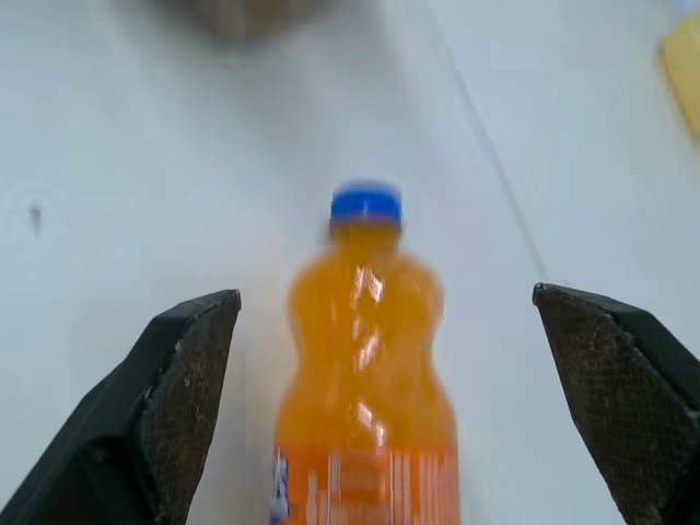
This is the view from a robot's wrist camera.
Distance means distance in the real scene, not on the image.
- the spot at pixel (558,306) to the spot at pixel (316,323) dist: 0.08m
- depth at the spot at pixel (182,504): 0.07m
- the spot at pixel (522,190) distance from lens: 0.26m
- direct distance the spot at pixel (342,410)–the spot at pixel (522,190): 0.20m
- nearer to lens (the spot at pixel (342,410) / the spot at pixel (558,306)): The spot at pixel (558,306)
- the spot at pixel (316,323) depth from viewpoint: 0.14m
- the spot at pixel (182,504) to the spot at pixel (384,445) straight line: 0.06m
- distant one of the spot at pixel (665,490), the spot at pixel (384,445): The spot at pixel (384,445)
